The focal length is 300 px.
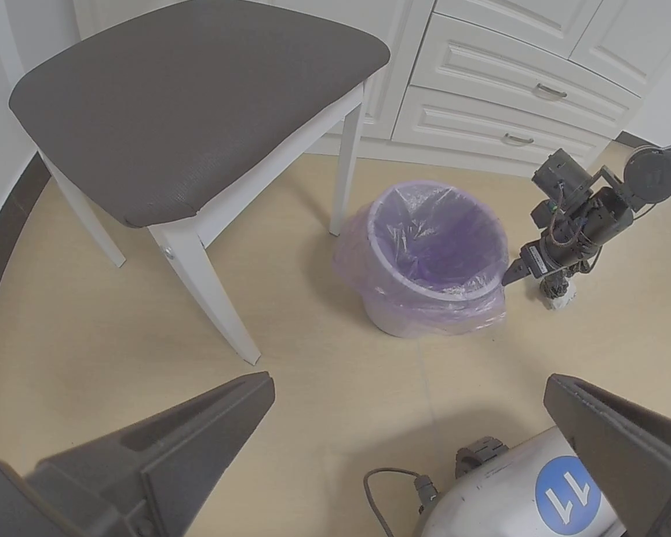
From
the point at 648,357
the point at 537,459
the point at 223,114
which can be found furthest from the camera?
the point at 648,357

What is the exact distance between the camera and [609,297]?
2.212 ft

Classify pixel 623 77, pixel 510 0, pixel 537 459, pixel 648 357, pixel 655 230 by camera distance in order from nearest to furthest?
pixel 537 459
pixel 510 0
pixel 623 77
pixel 648 357
pixel 655 230

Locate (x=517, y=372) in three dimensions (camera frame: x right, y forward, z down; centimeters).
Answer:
(38.3, 56.6, 24.0)

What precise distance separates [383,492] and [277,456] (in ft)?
0.61

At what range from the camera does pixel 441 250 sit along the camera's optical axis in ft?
1.75

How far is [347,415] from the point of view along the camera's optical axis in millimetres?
517

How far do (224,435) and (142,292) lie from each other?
2.076 ft

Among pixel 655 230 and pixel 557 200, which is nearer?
pixel 557 200

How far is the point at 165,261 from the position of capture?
63.3 cm

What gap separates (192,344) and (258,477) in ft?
0.85

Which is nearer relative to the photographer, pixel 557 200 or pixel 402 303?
pixel 557 200

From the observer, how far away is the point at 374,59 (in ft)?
1.02

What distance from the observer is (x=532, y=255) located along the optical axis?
0.35 m

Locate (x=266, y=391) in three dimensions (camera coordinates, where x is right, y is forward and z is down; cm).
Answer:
(-2.5, 10.2, 4.2)

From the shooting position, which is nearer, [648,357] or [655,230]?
[648,357]

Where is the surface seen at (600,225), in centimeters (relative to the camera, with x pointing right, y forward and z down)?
(30.4, 25.9, -4.3)

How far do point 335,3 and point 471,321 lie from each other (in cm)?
65.0

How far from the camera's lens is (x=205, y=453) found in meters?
0.07

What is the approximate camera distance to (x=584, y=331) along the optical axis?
61.8cm

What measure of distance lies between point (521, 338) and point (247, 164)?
673 mm

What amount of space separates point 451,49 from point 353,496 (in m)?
0.91

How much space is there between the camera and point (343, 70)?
27.6cm
